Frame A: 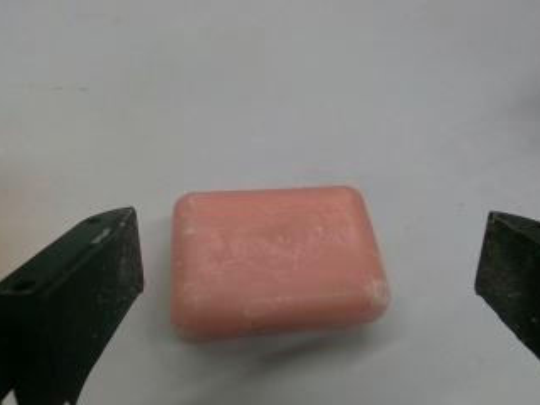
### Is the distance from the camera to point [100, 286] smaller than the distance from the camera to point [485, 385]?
Yes.

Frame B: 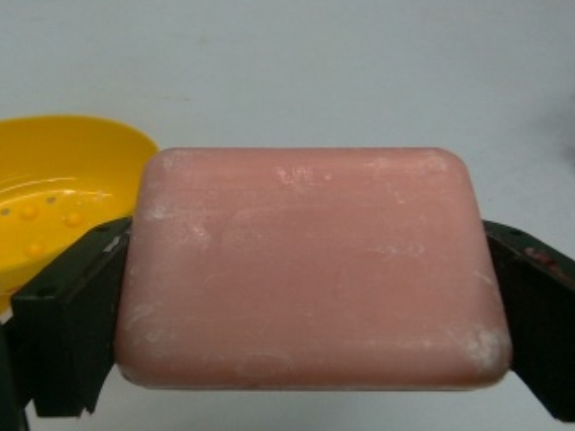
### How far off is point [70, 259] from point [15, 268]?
About 0.074 m.

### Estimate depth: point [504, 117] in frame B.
Estimated at 0.312 m.

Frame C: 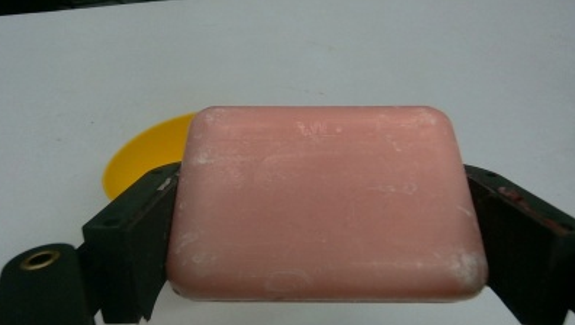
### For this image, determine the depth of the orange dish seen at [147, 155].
I'd estimate 0.189 m.

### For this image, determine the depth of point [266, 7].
0.365 m from the camera.

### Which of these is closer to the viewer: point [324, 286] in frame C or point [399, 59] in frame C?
It looks like point [324, 286] in frame C is nearer.

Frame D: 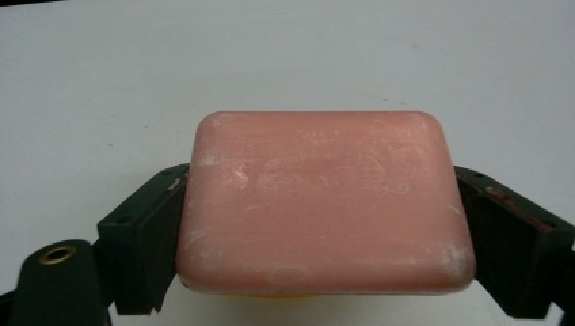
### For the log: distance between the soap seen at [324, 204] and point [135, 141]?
roughly 0.185 m

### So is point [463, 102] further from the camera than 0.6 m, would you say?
No.

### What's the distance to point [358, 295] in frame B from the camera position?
I'd say 0.066 m.

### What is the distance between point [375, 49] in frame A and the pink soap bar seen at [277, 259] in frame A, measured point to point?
I get 0.192 m.

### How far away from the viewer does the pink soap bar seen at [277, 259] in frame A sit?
The depth is 0.127 m.

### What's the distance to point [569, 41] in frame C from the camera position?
Roughly 0.390 m from the viewpoint.

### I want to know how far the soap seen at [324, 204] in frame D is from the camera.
Approximately 0.068 m.

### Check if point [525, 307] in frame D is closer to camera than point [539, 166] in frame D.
Yes.

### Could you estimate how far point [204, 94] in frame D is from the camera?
Maybe 0.232 m.

